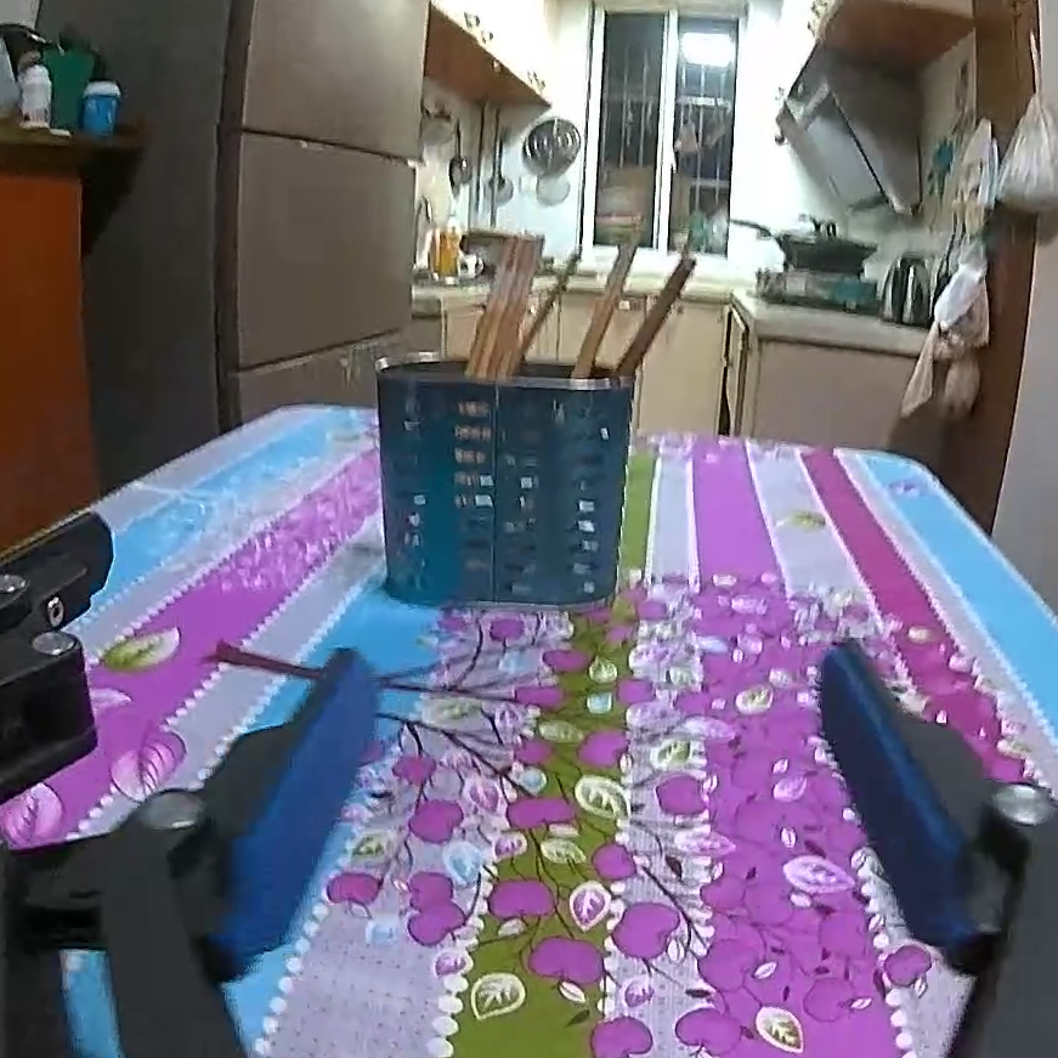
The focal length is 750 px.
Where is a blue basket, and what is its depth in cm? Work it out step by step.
Location: (503, 479)
Edges: (383, 478), (623, 491)
Apparent span = √((623 − 383)² + (491 − 478)²) = 240 px
Actual span ≈ 14.2 cm
Distance from the camera = focal length × actual span / apparent span = 750 × 14.2 / 240 = 44.4 cm
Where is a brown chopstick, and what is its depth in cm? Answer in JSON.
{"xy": [665, 293], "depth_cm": 43.4}
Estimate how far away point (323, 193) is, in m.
1.11
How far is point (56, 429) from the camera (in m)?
0.89
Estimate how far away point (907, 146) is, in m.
2.14
